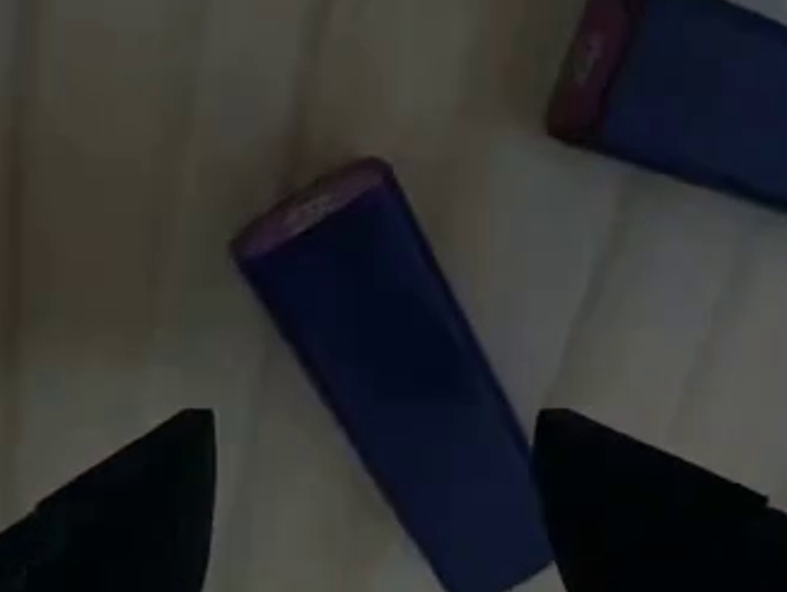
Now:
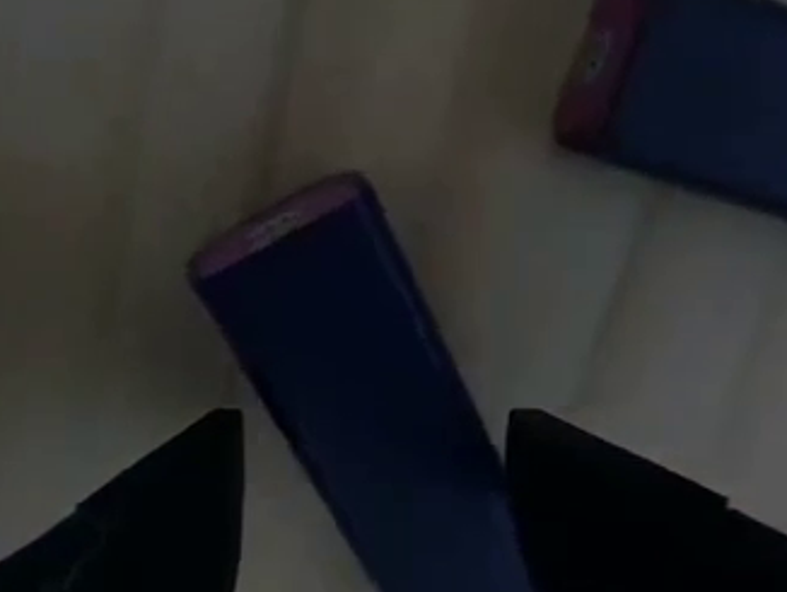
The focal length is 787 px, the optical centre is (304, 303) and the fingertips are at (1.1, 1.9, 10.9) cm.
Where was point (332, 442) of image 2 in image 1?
[364, 393]
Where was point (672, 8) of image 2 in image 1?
[658, 17]
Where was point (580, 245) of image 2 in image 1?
[569, 224]
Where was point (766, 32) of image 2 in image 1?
[735, 39]
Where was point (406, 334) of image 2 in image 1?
[428, 306]
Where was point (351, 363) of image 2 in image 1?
[380, 330]
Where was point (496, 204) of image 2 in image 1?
[495, 187]
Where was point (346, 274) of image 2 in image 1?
[375, 253]
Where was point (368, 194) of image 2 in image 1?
[390, 180]
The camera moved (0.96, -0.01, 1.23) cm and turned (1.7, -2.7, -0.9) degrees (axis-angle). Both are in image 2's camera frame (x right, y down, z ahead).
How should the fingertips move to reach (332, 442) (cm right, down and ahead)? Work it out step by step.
Same point in image 1: (364, 393)
Lens distortion: small
Without the rotation = (364, 393) rotated by (-1.7, 2.7, 0.9) degrees = (400, 418)
Shift in x = 400 − 332 = 68 px
Pixels from centre = 400 − 304 = 96 px
Depth = (focal length × move right − pixels from centre × move ahead) / shift = (787 × 0.96 − 96 × 1.23) / 68 = (755.52 − 118.08) / 68 = 637.44 / 68 = 9.4 cm
Right of the camera = (x − centre x) × depth / focal length = (332 − 304) × 9.4 / 787 = 0.3 cm
Down from the camera = (y − centre y) × depth / focal length = (442 − 303) × 9.4 / 787 = 1.7 cm
From the fingertips = (right, down, depth) − fingertips = (0.3, 1.7, 9.4) − (1.1, 1.9, 10.9) = (-0.8, -0.2, -1.5) cm
Between the fingers? yes
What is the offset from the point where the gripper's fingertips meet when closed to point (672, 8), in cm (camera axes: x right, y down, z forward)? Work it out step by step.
Same point in image 1: (658, 17)
Lens distortion: small
Without the rotation = (658, 17) rotated by (-1.7, 2.7, 0.9) degrees = (704, 43)
Shift in y = 43 − 8 = 35 px
Pixels from centre = 43 − 303 = -260 px
Depth = (focal length × move down − pixels from centre × move ahead) / shift = (787 × (-0.01) − (-260) × 1.23) / 35 = (-7.87 − (-319.8)) / 35 = 311.93 / 35 = 8.9 cm
Right of the camera = (x − centre x) × depth / focal length = (672 − 304) × 8.9 / 787 = 4.2 cm
Down from the camera = (y − centre y) × depth / focal length = (8 − 303) × 8.9 / 787 = -3.3 cm
From the fingertips = (right, down, depth) − fingertips = (4.2, -3.3, 8.9) − (1.1, 1.9, 10.9) = (3.1, -5.2, -2.0) cm
Between the fingers? no
